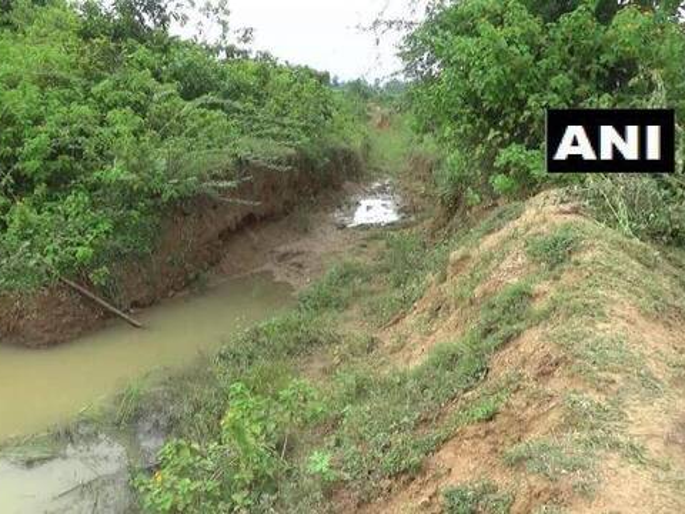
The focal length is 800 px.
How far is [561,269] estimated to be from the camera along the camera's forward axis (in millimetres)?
5259

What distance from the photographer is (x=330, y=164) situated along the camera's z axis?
14.3 m

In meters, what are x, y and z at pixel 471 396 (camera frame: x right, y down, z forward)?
(0.74, 0.80, 4.62)

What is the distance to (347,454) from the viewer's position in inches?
184

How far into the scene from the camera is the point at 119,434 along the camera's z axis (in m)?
5.95

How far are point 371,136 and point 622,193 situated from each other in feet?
41.7

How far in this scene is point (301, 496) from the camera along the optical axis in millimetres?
4519

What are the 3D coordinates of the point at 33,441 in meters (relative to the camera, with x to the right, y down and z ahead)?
(-2.26, 1.35, 5.78)

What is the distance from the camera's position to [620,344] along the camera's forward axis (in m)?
4.26

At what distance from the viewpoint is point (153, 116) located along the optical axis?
9.56m

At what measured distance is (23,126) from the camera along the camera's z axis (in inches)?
325

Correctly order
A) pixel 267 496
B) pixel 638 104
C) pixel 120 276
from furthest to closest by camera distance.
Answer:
pixel 120 276
pixel 638 104
pixel 267 496

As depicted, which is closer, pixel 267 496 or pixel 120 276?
pixel 267 496

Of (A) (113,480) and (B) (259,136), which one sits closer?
(A) (113,480)

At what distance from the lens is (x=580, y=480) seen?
3470 mm

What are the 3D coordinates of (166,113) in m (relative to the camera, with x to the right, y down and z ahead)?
(-2.14, -1.74, 9.65)

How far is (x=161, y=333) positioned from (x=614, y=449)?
5.45 metres

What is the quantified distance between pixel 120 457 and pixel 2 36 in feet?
23.4

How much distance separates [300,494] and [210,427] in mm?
1448

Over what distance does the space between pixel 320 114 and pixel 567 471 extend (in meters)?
10.4

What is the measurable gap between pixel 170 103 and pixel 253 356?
4.14m

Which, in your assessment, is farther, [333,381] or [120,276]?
[120,276]

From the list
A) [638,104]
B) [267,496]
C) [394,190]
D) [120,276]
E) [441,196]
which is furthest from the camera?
[394,190]
